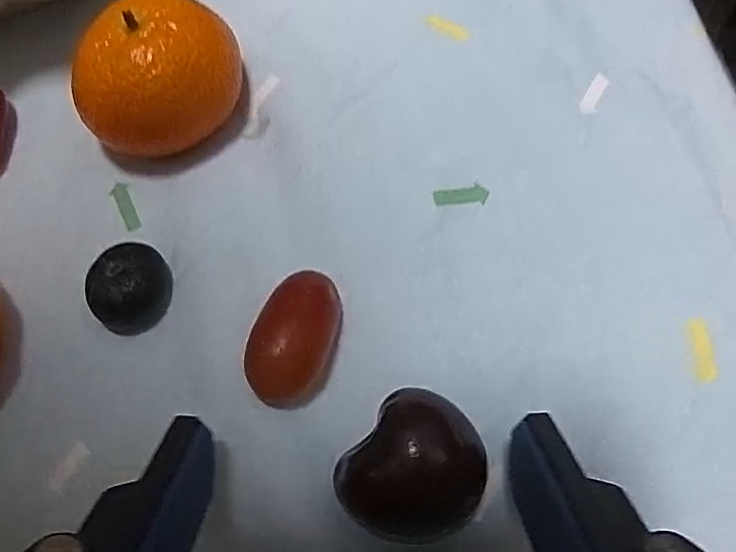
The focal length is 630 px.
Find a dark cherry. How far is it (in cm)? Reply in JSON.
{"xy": [415, 477], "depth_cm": 11.0}
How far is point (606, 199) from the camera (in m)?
0.153
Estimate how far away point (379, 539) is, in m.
0.121
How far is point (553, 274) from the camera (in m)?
0.145
